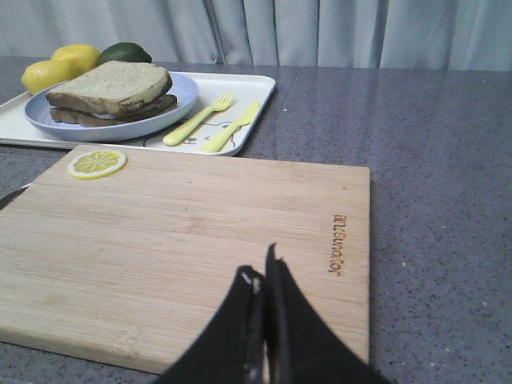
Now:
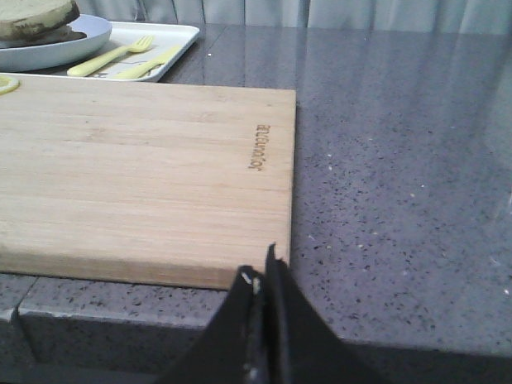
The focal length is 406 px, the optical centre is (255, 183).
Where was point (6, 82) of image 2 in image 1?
[116, 159]
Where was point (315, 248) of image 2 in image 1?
[390, 363]
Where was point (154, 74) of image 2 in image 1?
[238, 143]
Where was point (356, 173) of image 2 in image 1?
[430, 271]
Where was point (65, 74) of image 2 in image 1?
[162, 142]
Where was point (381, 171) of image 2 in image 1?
[454, 270]
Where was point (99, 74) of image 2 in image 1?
[189, 139]
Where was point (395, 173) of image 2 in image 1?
[468, 273]
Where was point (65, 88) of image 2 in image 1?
[164, 164]
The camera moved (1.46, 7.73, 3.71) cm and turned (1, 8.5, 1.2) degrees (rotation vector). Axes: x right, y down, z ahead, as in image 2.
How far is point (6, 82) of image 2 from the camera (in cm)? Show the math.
Match in image 1: (116, 159)
Lens distortion: small
Without the rotation = (116, 159) rotated by (-1, -8.5, -1.2) degrees = (44, 169)
Shift in y = 169 - 82 = 87 px
Pixels from centre = 169 - 183 = -14 px
Depth = (focal length × move down - pixels from centre × move ahead) / shift = (406 × 7.73 - (-14) × 3.71) / 87 = (3138.38 - (-51.94)) / 87 = 3190.32 / 87 = 36.7 cm
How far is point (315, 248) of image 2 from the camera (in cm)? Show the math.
Match in image 1: (390, 363)
Lens distortion: small
Without the rotation = (390, 363) rotated by (-1, -8.5, -1.2) degrees = (330, 362)
Shift in y = 362 - 248 = 114 px
Pixels from centre = 362 - 183 = 179 px
Depth = (focal length × move down - pixels from centre × move ahead) / shift = (406 × 7.73 - 179 × 3.71) / 114 = (3138.38 - 664.09) / 114 = 2474.29 / 114 = 21.7 cm
